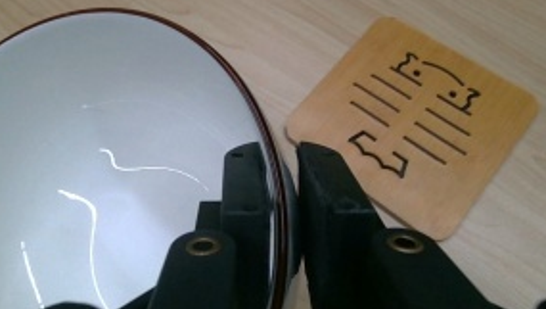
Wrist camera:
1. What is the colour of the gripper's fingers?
Black
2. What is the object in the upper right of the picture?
It is a wooden coaster with a dark line design.
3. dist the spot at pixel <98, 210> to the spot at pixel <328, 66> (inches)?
9.2
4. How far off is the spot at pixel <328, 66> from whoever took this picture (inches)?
13.6
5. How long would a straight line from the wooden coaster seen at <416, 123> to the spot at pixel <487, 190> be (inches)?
2.6
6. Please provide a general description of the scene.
A black two-fingered gripper is positioned around the rim of a white, dark-edged dish on a light wood-grain surface. A square wooden coaster with rounded corners and a dark, animal-like line design lies beside it.
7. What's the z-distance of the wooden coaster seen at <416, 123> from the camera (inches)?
12.5
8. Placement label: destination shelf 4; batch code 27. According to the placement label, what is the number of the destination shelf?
The destination shelf is number 4.
